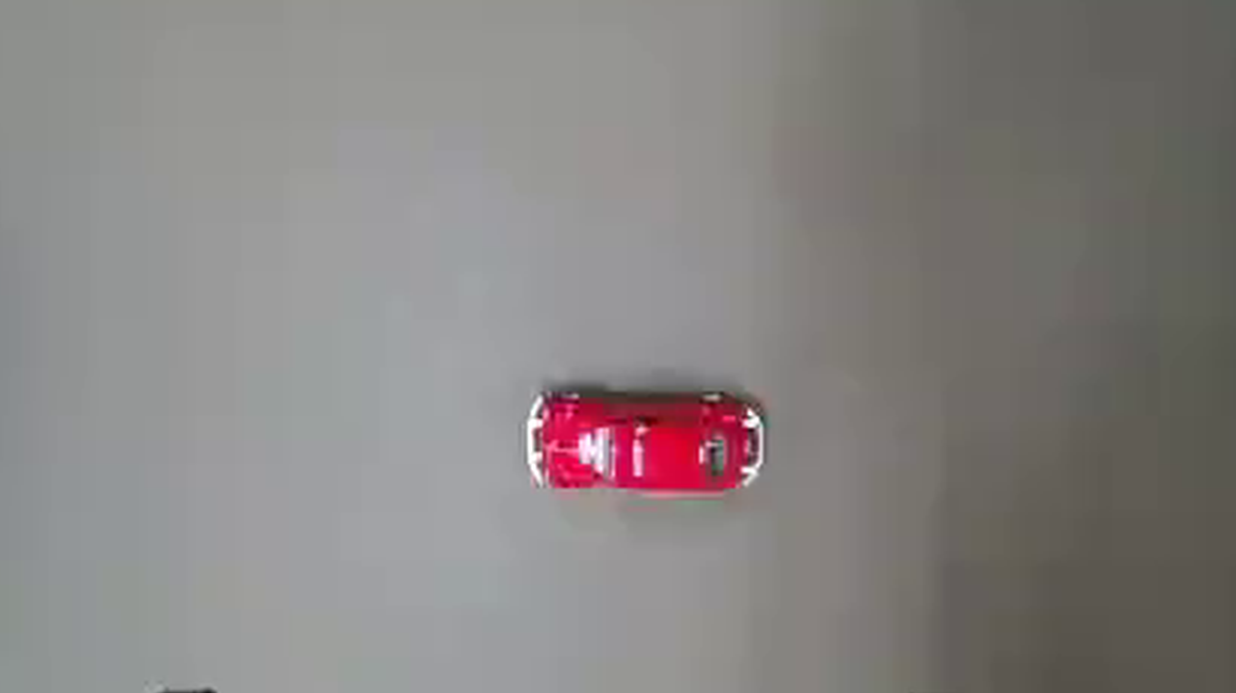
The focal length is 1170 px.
Test: the red toy car width greater than 6.2 centimetres?
No.
Whats the length of the red toy car
Tell me briefly.
Somewhere around 11.8 centimetres.
Report the depth value at the red toy car. Answer in a sentence.
The red toy car sits about 57.1 centimetres away.
